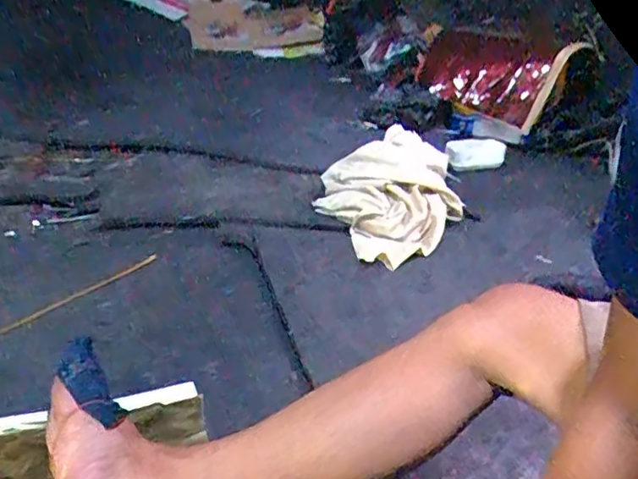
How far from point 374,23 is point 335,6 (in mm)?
161

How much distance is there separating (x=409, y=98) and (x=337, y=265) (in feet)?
2.131

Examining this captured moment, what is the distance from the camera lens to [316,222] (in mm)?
984

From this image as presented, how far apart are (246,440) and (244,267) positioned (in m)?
0.355

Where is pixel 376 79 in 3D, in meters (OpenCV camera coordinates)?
(0.179, -0.500, 1.827)

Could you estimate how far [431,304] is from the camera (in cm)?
96.2

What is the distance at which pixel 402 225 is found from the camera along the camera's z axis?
0.970 meters

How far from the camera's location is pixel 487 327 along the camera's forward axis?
0.521m

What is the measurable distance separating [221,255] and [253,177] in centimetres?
26.6

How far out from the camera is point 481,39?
1.364 metres

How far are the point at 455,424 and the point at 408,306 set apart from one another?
1.426 ft

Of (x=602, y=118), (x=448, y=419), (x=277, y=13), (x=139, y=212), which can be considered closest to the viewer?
(x=448, y=419)

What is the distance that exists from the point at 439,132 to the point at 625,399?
1.097 metres

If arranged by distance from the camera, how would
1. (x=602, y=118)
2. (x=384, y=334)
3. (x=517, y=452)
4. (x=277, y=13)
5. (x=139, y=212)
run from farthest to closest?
(x=277, y=13)
(x=602, y=118)
(x=384, y=334)
(x=139, y=212)
(x=517, y=452)

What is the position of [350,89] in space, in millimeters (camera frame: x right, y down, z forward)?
(98, -466, 1808)

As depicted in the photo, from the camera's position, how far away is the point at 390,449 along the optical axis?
0.497m

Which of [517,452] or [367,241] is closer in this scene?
[517,452]

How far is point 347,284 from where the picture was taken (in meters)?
0.897

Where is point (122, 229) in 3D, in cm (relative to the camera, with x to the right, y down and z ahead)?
(-27.3, -1.4, 81.0)

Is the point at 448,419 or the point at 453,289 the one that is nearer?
the point at 448,419

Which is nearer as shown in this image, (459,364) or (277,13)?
(459,364)

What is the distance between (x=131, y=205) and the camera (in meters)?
0.793

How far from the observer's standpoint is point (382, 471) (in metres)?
0.496
